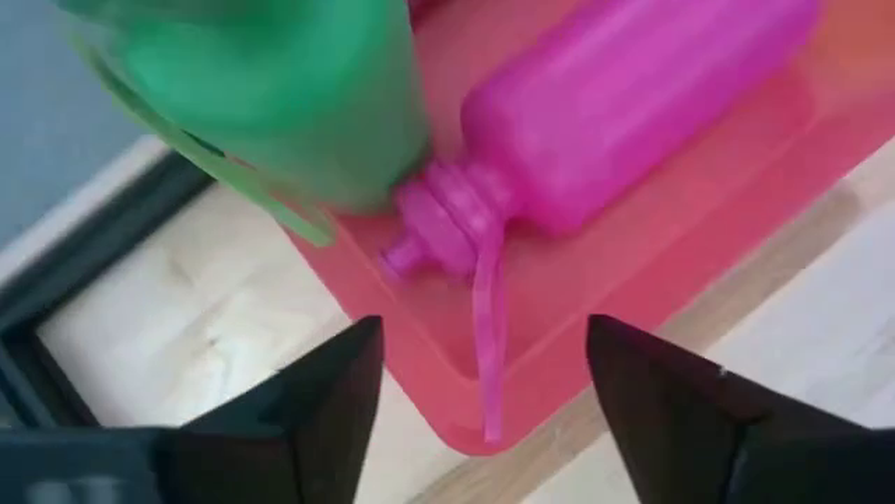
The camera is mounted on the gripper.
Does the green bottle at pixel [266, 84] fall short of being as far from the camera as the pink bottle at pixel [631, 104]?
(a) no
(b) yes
b
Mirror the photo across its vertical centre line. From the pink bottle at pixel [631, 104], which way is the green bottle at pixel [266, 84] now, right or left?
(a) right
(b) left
a
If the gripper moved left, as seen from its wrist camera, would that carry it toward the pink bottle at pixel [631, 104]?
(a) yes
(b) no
b
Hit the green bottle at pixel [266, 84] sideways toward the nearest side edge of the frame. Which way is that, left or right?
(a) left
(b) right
a
